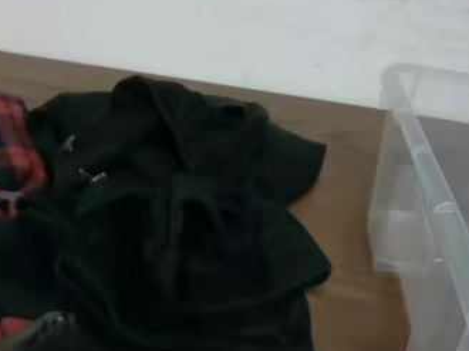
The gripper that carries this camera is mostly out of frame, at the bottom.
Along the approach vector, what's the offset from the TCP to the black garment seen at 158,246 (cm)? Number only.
15.9

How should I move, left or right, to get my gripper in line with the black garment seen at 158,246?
left

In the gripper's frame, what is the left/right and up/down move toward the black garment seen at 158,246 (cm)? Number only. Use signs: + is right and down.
[-7.8, 9.1]

